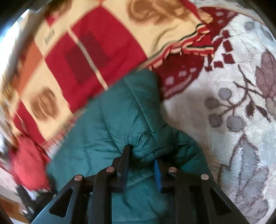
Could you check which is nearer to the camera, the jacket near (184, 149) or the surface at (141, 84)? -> Between the jacket near (184, 149) and the surface at (141, 84), the one more in the foreground is the jacket near (184, 149).
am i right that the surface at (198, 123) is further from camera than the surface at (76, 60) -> No.
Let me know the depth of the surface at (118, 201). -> The estimated depth of the surface at (118, 201) from the camera is 10.9 cm.
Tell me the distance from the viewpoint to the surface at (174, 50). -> Along the camera's viewing axis, the surface at (174, 50) is 19.9 cm out.
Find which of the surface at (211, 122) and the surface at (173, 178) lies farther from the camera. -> Given the surface at (211, 122) and the surface at (173, 178), the farther one from the lens is the surface at (211, 122).
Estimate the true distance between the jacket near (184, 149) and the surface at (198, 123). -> The vector from the jacket near (184, 149) to the surface at (198, 123) has a length of 5.2 cm.
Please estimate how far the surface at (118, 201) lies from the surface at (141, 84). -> The real-world distance between the surface at (118, 201) and the surface at (141, 84) is approximately 17.5 cm.
